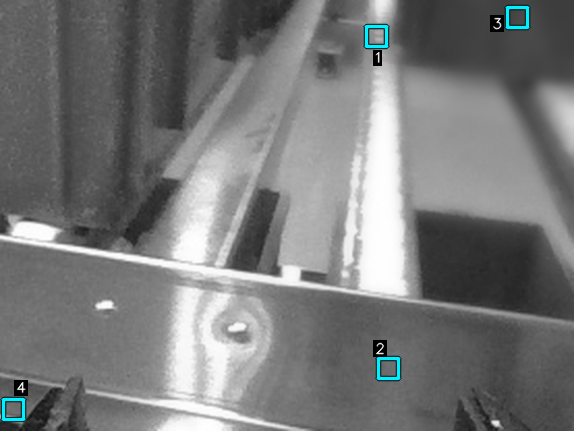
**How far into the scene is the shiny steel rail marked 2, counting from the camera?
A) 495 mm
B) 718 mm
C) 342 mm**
C

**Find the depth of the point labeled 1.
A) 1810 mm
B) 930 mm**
B

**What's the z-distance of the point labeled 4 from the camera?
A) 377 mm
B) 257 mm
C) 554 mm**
A

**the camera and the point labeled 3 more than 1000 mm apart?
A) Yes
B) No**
B

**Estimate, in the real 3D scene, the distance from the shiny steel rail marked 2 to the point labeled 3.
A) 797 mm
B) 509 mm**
B

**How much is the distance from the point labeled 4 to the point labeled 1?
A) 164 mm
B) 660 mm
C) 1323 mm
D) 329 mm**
B

